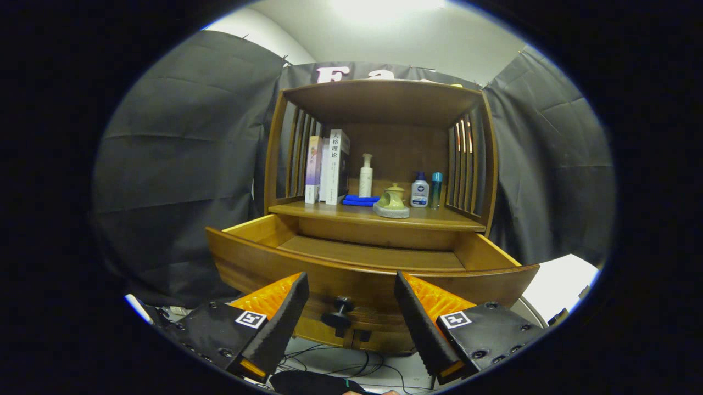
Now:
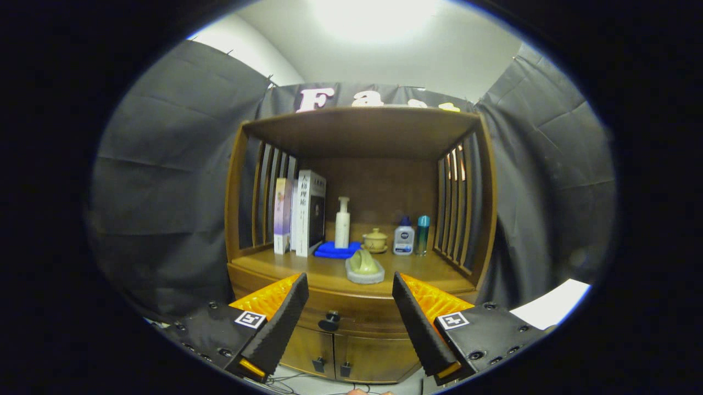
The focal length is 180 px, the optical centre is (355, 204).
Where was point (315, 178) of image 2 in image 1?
[344, 136]
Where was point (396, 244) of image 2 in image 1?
[413, 197]
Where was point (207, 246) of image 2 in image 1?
[228, 211]
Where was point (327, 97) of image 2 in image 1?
[343, 75]
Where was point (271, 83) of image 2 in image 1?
[286, 63]
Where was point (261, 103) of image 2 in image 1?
[278, 80]
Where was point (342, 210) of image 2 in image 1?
[366, 166]
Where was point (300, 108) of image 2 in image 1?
[316, 84]
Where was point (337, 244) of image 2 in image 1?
[361, 195]
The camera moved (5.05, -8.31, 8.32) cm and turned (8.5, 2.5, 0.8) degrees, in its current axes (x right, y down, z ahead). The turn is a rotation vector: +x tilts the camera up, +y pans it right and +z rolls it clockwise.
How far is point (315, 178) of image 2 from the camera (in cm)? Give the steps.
In image 1: (344, 136)
Lens distortion: too large to triangulate
Depth by eye: about 51.9 cm
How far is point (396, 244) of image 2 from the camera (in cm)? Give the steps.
In image 1: (413, 197)
Lens distortion: too large to triangulate
Depth by eye: about 52.6 cm
